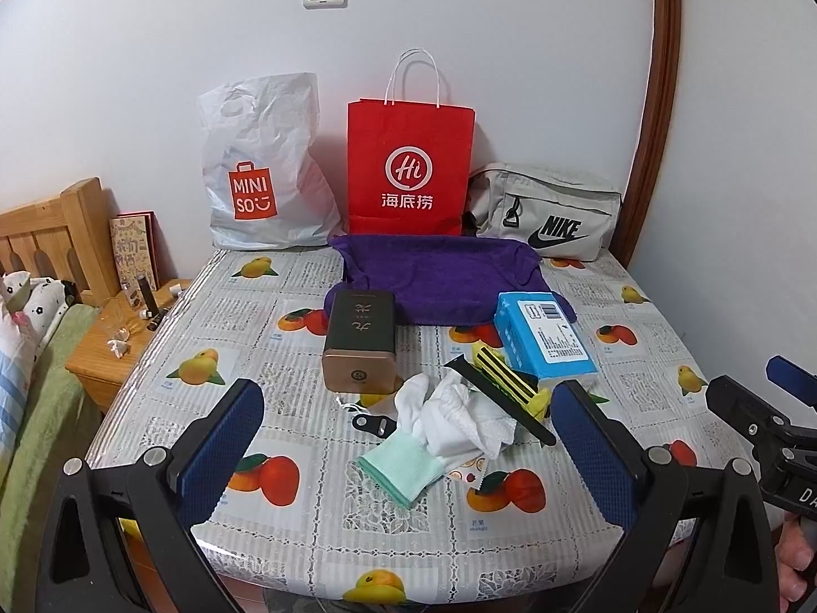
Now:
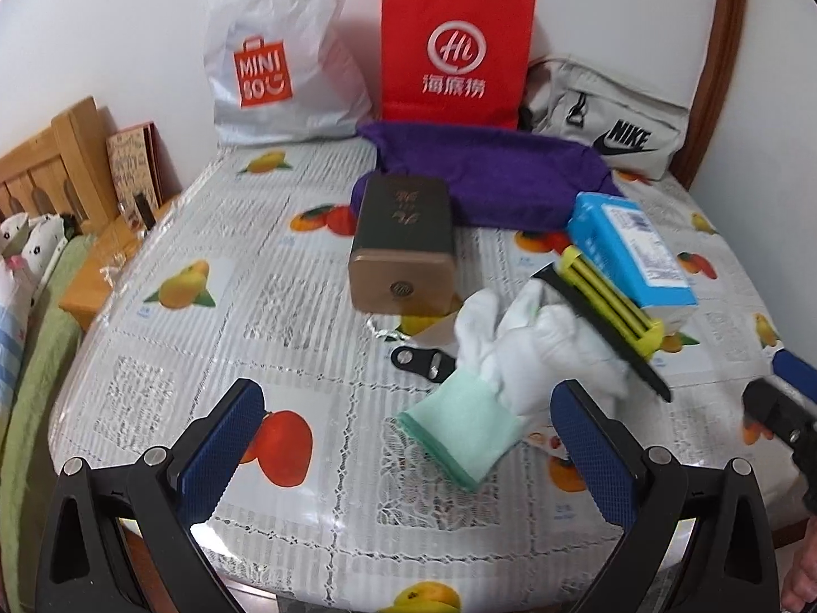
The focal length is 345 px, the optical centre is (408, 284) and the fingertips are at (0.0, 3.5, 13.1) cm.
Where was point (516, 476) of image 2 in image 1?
[440, 500]
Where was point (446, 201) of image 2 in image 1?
[391, 311]
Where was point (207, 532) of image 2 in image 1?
[221, 538]
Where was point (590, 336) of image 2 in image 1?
[484, 403]
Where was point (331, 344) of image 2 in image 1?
[311, 413]
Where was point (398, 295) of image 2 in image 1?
[357, 379]
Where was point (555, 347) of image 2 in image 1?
[451, 410]
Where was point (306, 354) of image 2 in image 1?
[294, 419]
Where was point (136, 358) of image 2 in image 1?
[164, 418]
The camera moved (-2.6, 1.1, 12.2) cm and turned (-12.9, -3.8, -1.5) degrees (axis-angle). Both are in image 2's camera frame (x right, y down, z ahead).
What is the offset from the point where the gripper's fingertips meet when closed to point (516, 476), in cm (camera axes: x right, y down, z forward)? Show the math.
In image 1: (440, 500)
Lens distortion: too large to triangulate
Depth by eye ≈ 19.8 cm
Right of the camera ≈ 7.3 cm
Down from the camera ≈ 13.0 cm
From the fingertips = (right, down, depth) - fingertips = (7.3, 13.0, 19.8) - (0.0, 3.5, 13.1) = (7.3, 9.5, 6.7) cm
If I closed now, would that point be between the fingertips? no
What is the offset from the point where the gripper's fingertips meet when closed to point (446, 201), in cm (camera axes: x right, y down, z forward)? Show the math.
In image 1: (391, 311)
Lens distortion: small
With the camera's turn undone = (391, 311) rotated by (12.9, 3.8, 1.5) degrees = (414, 233)
Shift in x = 414 - 446 = -32 px
Pixels from centre = 414 - 408 = 6 px
Depth = (focal length · move right - pixels from centre · move ahead) / shift = (345 · (-2.6) - 6 · 12.2) / (-32) = (-897 - 73.2) / (-32) = -970.2 / (-32) = 30.3 cm
Right of the camera = (x - centre x) · depth / focal length = (446 - 408) · 30.3 / 345 = 3.3 cm
Down from the camera = (y - centre y) · depth / focal length = (201 - 284) · 30.3 / 345 = -7.3 cm
From the fingertips = (right, down, depth) - fingertips = (3.3, -7.3, 30.3) - (0.0, 3.5, 13.1) = (3.3, -10.8, 17.2) cm
If I closed now, would that point be between the fingertips? no
